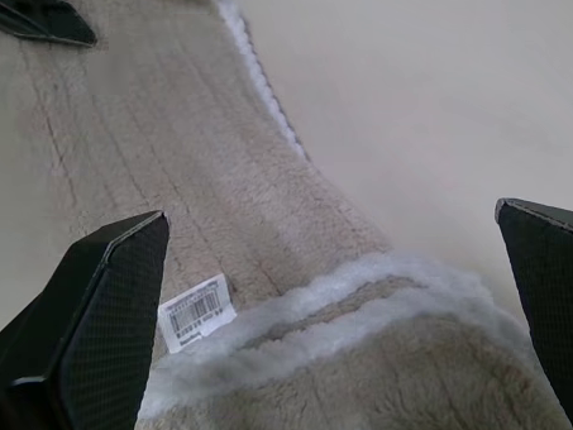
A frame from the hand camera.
viewer distance to pixel (271, 100) (meters) = 0.227
pixel (68, 320) or pixel (87, 196) in front = pixel (68, 320)
camera depth of pixel (115, 240) (meters) = 0.078
depth at pixel (55, 52) (meters) = 0.225
pixel (130, 32) z distance from camera (meters) = 0.241
